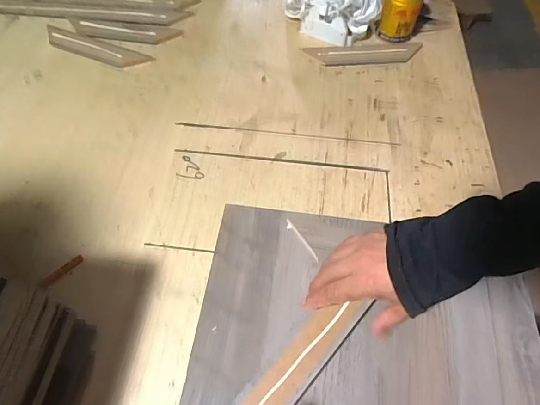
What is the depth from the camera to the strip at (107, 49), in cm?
62.8
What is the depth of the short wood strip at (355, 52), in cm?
63.9
